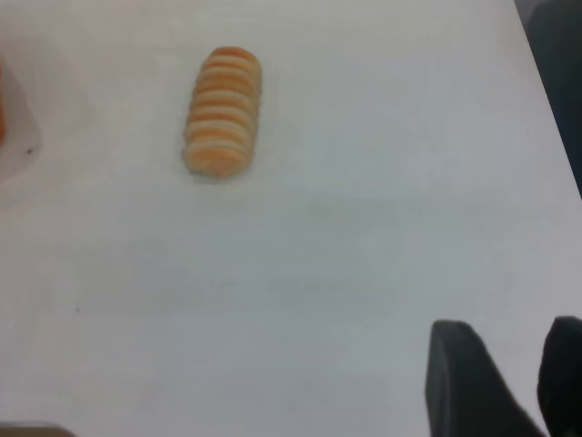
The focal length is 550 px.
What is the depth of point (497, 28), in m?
0.632
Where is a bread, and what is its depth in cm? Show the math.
Position in the image: (223, 117)
Edge pixels: (190, 107), (258, 117)
Size in pixels = √((258 − 190)² + (117 − 107)²) = 69 px
Actual size ≈ 6.3 cm
Distance = focal length × actual size / size in pixels = 550 × 6.3 / 69 = 50.2 cm
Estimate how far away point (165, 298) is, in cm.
45.0
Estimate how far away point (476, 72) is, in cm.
59.5
